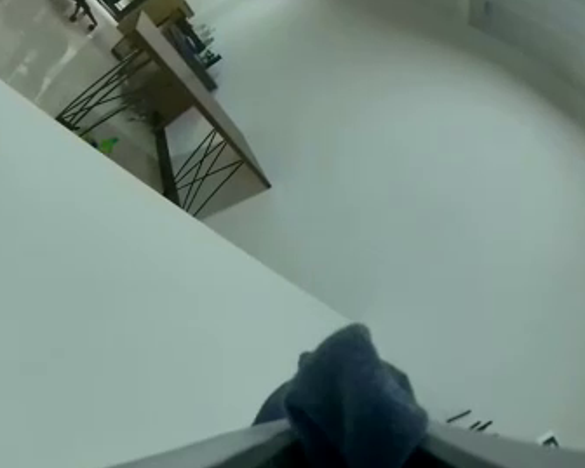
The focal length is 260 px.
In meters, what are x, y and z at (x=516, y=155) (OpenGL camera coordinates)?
(1.101, 0.457, -1.058)

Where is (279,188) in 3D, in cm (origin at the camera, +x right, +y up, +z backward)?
(-7.4, 25.3, -149.5)

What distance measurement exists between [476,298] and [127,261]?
1124mm

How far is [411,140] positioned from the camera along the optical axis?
1319mm

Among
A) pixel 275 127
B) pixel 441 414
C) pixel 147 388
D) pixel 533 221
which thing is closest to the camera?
pixel 147 388

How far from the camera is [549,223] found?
0.86 meters

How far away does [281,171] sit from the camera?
1546 millimetres

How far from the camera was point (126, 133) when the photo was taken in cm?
190.7

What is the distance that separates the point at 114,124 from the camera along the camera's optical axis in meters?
1.80

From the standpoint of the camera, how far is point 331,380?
0.07 metres

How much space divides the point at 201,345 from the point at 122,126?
232.0 cm

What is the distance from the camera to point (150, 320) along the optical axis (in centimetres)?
16.0

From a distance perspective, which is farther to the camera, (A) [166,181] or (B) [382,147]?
(A) [166,181]

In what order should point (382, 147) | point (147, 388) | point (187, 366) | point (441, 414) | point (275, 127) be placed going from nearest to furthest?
point (147, 388) < point (187, 366) < point (441, 414) < point (382, 147) < point (275, 127)

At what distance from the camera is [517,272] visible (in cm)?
84.4

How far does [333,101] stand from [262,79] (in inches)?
30.47

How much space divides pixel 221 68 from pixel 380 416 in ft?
9.82

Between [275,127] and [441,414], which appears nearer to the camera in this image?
[441,414]

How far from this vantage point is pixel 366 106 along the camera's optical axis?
1.54m

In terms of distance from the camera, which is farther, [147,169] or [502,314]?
[147,169]

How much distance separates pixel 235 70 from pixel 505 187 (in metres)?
2.35

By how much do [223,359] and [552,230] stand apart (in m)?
1.37

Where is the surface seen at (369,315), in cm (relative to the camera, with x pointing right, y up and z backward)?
(31.9, -33.6, -101.7)
